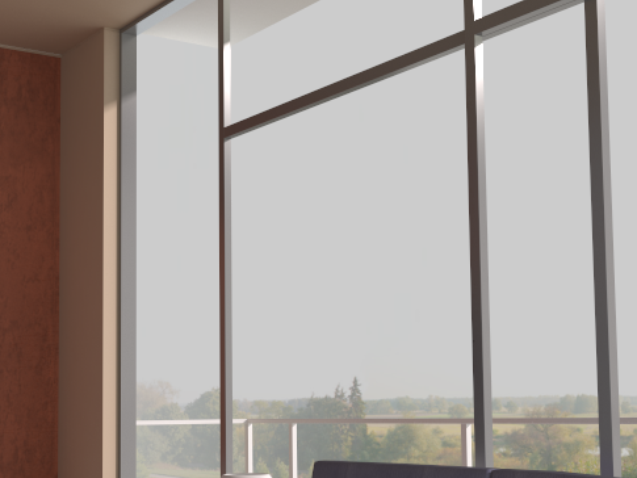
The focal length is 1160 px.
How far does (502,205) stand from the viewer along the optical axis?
22944 millimetres

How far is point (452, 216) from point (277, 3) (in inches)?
682

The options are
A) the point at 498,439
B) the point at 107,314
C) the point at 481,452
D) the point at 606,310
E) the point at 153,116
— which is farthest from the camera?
the point at 153,116

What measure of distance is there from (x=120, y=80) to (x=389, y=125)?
57.0ft

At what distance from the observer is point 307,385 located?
22724mm

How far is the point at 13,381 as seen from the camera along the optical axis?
626cm

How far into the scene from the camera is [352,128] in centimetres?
2340

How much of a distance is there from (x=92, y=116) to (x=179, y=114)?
17633 millimetres

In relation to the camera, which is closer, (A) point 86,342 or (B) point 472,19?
(B) point 472,19

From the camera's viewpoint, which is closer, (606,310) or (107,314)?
(606,310)

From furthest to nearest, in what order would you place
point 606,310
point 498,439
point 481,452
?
point 498,439 > point 481,452 > point 606,310

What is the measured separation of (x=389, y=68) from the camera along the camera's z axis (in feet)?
14.4

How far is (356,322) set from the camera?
74.9ft

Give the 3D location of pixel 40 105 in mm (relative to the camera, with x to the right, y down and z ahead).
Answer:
(-1561, -745, 6565)

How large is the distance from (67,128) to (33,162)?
27cm

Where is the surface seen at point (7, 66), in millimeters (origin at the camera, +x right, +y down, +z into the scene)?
(-1721, -952, 6481)

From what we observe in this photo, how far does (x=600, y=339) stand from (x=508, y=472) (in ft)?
1.92

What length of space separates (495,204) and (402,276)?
7.58 ft

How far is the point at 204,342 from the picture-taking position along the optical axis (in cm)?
2300

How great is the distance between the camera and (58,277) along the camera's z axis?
6.49 m

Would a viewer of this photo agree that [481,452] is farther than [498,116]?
No

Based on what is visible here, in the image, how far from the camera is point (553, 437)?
22.2 metres

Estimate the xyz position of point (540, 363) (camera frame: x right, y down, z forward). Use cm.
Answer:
(428, 240, 2244)
